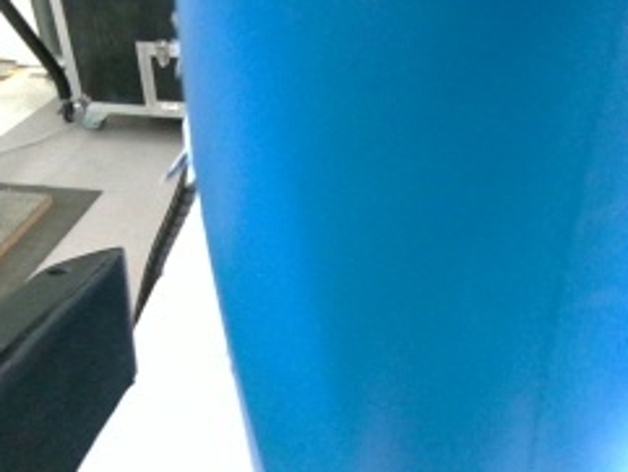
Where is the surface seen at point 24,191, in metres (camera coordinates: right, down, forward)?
(-0.840, -0.129, 1.690)

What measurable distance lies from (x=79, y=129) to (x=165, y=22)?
536 mm

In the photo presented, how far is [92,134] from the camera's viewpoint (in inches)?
81.37

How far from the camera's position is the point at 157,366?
0.999 ft

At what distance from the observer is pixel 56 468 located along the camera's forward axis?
7.5 centimetres

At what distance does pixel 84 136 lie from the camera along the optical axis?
6.732ft

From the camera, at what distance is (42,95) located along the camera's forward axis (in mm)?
2373

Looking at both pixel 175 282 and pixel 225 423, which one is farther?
pixel 175 282

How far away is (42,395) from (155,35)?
2.014 metres

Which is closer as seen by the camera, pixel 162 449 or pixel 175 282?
pixel 162 449

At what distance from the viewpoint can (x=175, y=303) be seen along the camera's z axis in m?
0.345

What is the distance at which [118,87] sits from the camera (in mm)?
2024

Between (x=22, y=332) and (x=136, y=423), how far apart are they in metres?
0.224

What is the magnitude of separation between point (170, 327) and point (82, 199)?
58.90 inches

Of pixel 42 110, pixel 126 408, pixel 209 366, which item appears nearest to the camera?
pixel 126 408

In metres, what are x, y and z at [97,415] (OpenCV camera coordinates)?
(-0.032, 0.027, 0.086)

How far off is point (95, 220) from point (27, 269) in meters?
0.247

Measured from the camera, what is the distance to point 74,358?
0.257 ft

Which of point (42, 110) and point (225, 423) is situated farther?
point (42, 110)

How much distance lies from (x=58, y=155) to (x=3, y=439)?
81.16 inches

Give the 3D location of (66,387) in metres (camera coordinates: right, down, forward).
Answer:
(-0.033, 0.020, 0.076)

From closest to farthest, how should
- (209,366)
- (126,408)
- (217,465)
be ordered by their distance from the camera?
(217,465)
(126,408)
(209,366)

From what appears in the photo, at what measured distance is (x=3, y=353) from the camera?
0.216ft
